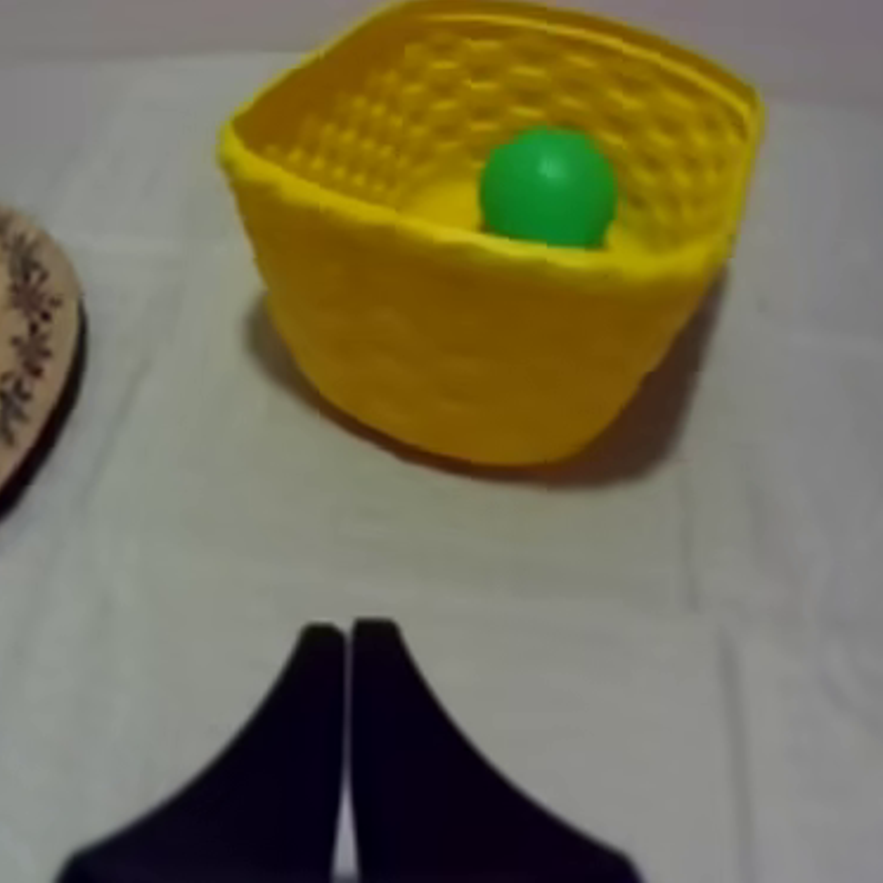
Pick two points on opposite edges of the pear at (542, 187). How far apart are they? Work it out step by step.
Physical size ≈ 5.8 cm
Edge pixels: (479, 187), (614, 187)
Size in the image = 614 - 479 = 135 px
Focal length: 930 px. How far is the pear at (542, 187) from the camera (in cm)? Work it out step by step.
Depth = focal length * physical size / size in the image = 930 * 5.8 / 135 = 40.0 cm
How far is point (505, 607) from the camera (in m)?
0.301
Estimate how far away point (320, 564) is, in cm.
30.9
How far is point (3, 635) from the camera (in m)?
0.281
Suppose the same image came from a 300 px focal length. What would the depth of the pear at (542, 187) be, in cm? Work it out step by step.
Depth = focal length * physical size / size in the image = 300 * 5.8 / 135 = 12.9 cm
